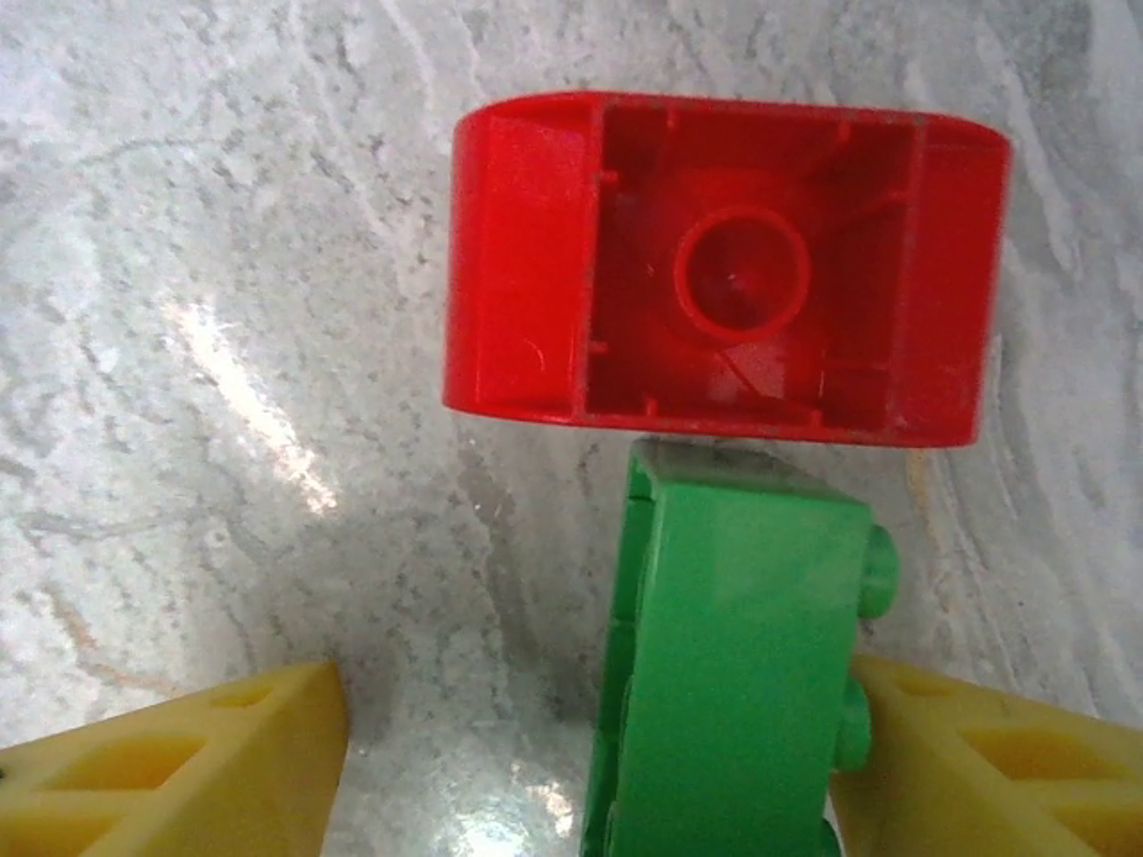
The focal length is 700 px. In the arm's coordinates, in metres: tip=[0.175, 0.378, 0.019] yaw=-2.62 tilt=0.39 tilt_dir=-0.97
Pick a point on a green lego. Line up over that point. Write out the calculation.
Green lego: pixel (752, 566)
Spot straight below the gripper: (581, 693)
Offset right in the picture ≈ 0.016 m
Offset up in the picture ≈ 0.026 m
Picture right, in the arm's axes = (cos(yaw), sin(yaw)) = (cos(-2.62), sin(-2.62)) = (-0.867, -0.498)
Picture up, in the arm's axes = (-sin(yaw), cos(yaw)) = (0.498, -0.867)
Move = offset right × picture right + offset up × picture up = 0.016 × (-0.867, -0.498) + 0.026 × (0.498, -0.867) = (-0.001, -0.031) m
New position = tip + move = (0.175, 0.378) + (-0.001, -0.031) = (0.174, 0.347) m
Length of the move = √((-0.001)² + (-0.031)²) = 0.031 m
Lined up already (within 0.02 m)? 0.031 ≥ 0.02, so no
